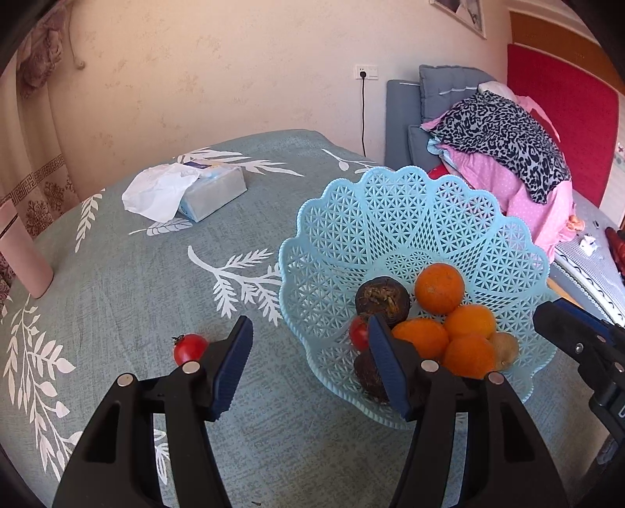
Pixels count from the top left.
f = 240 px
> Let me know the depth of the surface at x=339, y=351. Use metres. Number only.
0.130
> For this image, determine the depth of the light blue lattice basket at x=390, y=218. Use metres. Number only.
0.224
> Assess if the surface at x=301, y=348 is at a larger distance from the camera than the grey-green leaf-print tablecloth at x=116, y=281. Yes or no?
no
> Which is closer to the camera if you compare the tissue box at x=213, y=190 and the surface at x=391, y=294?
surface at x=391, y=294
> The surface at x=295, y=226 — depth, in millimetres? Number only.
266
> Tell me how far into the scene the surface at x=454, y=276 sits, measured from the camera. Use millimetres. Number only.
155
